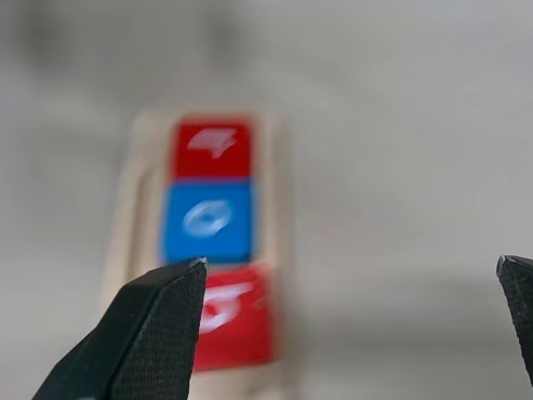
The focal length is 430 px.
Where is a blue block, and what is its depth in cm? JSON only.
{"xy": [208, 223], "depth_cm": 14.9}
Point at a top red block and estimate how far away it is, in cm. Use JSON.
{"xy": [211, 146], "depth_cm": 16.5}
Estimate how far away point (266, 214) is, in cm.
15.7
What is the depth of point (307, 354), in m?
0.14
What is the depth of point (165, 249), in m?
0.14
